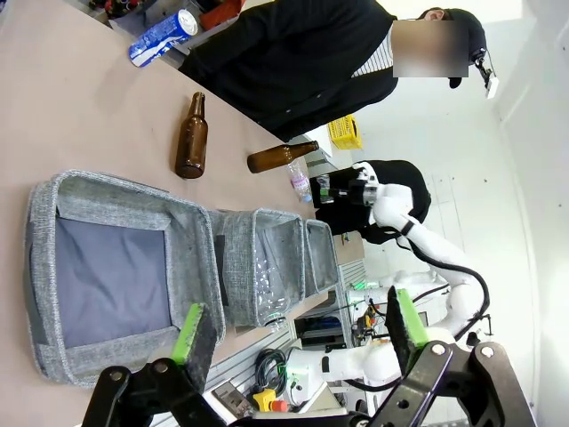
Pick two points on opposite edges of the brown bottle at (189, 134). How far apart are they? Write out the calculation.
Physical size: about 5.1 cm
Opposite edges: (179, 134), (206, 136)
Size in pixels = sqrt((206 - 179)^2 + (136 - 134)^2) = 27 px
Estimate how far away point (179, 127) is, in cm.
59.3
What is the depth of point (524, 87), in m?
2.072
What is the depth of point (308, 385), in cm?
101.0
